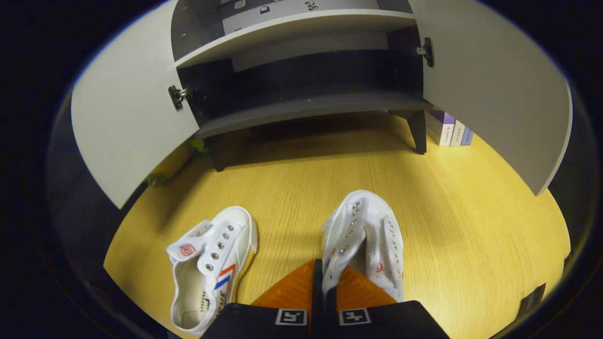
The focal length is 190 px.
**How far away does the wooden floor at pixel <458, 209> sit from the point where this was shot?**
About 7.8 in

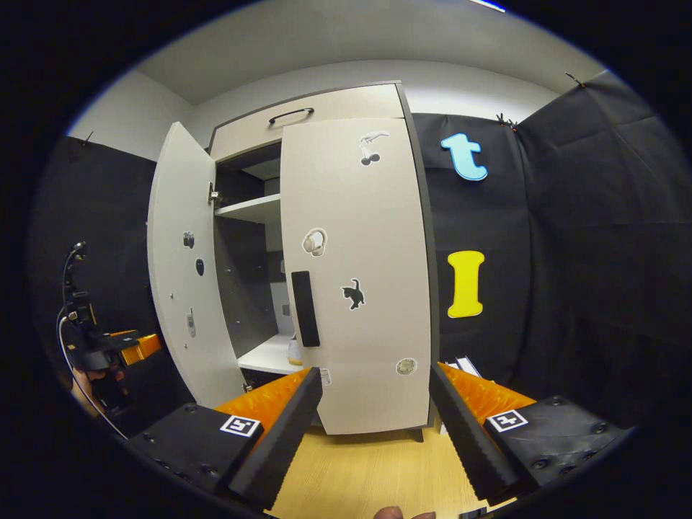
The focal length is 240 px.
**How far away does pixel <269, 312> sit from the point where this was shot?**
About 29.6 in

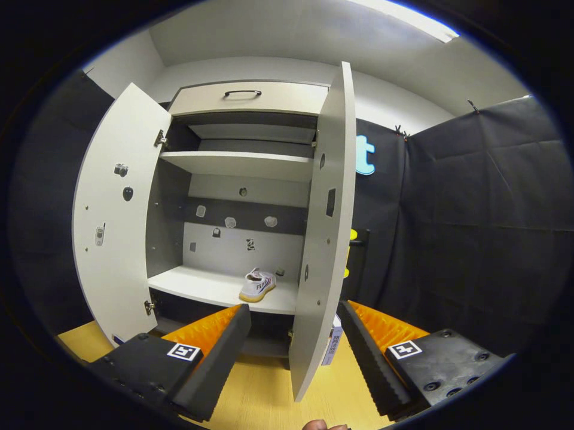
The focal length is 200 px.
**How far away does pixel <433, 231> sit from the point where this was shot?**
About 30.1 in

